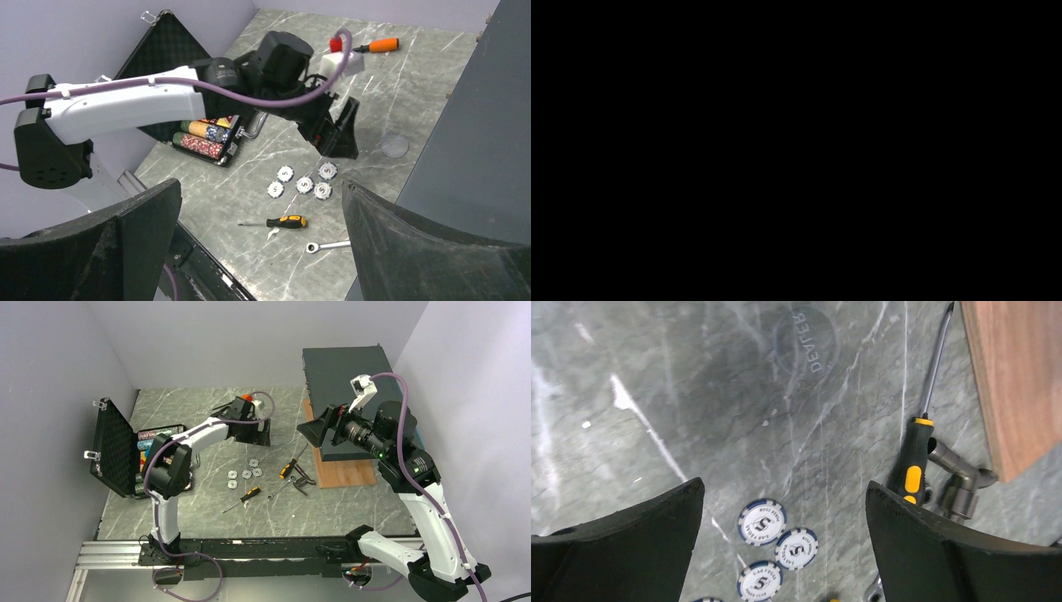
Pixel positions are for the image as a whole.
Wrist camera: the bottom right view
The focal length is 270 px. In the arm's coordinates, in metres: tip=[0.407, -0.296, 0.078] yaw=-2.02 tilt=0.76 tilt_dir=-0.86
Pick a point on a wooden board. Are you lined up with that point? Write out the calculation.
Wooden board: at (1013, 376)
Going straight down, the gripper lands at: (759, 460)
Offset right in the image ≈ 0.246 m
Offset up in the image ≈ 0.071 m
Image right, in the arm's axes = (cos(yaw), sin(yaw)) = (cos(-2.02), sin(-2.02)) = (-0.434, -0.901)
Image up, in the arm's axes = (-sin(yaw), cos(yaw)) = (0.901, -0.434)
Move = offset right × image right + offset up × image up = 0.246 × (-0.434, -0.901) + 0.071 × (0.901, -0.434) = (-0.043, -0.252) m
Target = tip + move = (0.407, -0.296) + (-0.043, -0.252) = (0.364, -0.548) m
Distance to move = √((-0.043)² + (-0.252)²) = 0.256 m
Lined up (within 0.02 m)? 0.256 ≥ 0.02, so no
